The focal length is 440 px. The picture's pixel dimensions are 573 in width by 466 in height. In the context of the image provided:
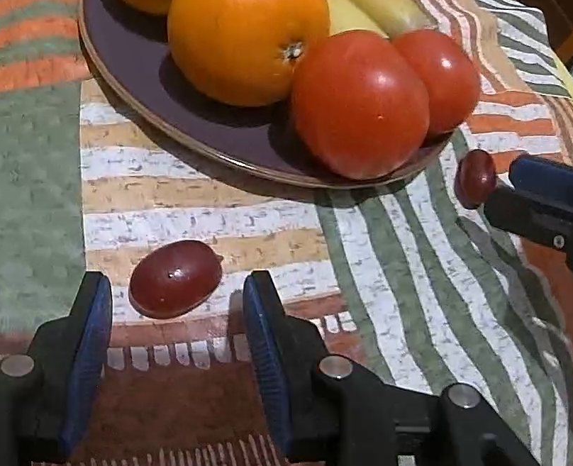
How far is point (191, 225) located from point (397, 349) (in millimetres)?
85

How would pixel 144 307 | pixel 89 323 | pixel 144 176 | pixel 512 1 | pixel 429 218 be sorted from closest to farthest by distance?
pixel 89 323
pixel 144 307
pixel 144 176
pixel 429 218
pixel 512 1

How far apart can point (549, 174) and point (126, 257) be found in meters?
0.192

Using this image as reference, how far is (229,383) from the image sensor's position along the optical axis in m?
0.127

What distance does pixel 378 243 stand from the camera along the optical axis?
0.169 meters

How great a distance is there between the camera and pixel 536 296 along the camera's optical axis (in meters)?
0.179

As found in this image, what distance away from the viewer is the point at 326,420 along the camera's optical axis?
74mm

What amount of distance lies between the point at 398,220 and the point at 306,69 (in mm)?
76

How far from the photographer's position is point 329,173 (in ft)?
0.515

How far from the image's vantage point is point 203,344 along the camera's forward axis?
13.1 cm

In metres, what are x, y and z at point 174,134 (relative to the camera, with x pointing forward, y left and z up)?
(0.143, 0.038, 0.034)

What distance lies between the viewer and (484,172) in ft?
0.639

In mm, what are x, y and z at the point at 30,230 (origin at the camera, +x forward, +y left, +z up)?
(121, 80, -1)

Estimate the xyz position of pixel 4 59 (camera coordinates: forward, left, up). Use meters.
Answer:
(0.144, 0.116, 0.072)

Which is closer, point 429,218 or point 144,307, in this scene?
point 144,307

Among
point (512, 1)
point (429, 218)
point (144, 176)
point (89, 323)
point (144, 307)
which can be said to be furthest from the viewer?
point (512, 1)

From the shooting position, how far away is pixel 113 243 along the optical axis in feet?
0.431

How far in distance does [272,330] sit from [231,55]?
0.293ft

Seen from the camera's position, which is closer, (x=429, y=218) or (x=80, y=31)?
(x=80, y=31)

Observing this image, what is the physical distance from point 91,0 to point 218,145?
93mm

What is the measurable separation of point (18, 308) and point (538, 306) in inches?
8.17

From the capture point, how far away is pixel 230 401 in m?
0.125

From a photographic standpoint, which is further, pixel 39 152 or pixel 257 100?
pixel 257 100
